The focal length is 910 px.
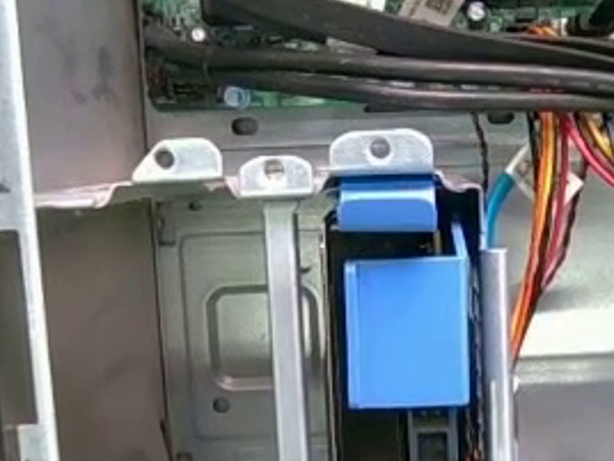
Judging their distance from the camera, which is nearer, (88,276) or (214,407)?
(88,276)

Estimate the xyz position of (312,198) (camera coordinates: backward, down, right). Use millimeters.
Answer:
(-162, -6, 1)

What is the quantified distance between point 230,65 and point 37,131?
0.052 meters

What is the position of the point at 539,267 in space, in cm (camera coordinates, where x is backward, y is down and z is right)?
(-24.1, 1.0, 6.3)

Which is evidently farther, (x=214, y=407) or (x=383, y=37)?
(x=214, y=407)

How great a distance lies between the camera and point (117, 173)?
27.7 centimetres

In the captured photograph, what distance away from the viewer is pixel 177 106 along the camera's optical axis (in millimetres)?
303

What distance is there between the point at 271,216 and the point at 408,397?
3.9 cm

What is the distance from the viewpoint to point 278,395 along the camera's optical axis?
0.163 meters

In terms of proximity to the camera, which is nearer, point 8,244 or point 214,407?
point 8,244

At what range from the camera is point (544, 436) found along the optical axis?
12.30 inches

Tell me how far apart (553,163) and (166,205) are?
140mm

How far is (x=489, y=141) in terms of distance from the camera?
292mm

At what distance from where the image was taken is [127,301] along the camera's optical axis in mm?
284

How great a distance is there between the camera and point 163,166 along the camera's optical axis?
0.520 ft

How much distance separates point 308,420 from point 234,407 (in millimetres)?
161

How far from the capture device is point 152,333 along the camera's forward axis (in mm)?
306

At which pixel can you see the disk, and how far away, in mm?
(408, 336), 154 mm
